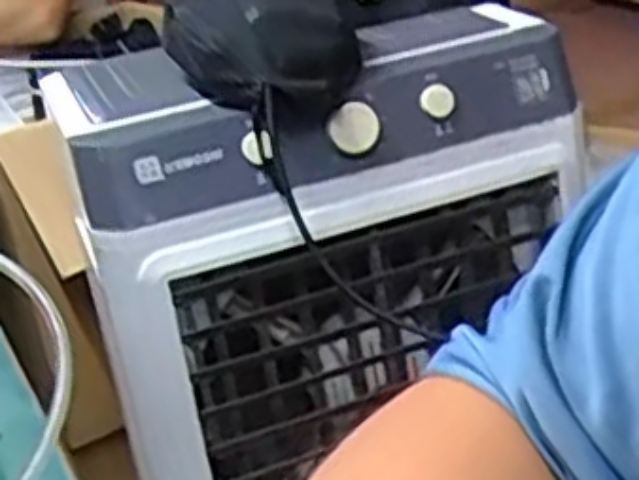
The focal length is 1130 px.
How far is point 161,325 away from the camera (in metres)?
0.84

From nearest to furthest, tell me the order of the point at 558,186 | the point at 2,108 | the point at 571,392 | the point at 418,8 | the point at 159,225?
the point at 571,392 → the point at 159,225 → the point at 558,186 → the point at 418,8 → the point at 2,108

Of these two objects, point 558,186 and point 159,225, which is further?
point 558,186

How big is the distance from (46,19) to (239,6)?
822mm

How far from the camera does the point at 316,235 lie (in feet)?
2.79

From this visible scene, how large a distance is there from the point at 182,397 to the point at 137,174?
0.581 feet

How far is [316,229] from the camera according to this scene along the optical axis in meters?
0.85

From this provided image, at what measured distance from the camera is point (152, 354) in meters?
0.85

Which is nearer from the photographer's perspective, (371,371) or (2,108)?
(371,371)

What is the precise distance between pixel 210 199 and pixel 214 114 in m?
0.06

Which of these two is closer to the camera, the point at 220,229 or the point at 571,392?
the point at 571,392

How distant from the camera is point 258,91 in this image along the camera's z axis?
0.81 metres

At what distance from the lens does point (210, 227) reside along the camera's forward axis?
0.84 meters

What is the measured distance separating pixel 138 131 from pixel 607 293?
1.800 ft

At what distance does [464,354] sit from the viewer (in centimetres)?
39.7

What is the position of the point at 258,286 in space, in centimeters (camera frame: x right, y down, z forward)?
(-4.8, 3.6, 87.9)

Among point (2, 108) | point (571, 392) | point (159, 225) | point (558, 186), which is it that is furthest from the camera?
point (2, 108)

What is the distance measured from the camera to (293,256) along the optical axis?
2.837 feet

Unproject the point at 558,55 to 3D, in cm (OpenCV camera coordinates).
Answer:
(19.4, -15.0, 90.6)

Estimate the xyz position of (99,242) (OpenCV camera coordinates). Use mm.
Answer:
(-160, 2, 823)

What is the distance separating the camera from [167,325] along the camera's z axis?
846 mm

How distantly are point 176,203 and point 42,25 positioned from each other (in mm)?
853

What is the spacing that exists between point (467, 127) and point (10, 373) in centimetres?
39.1
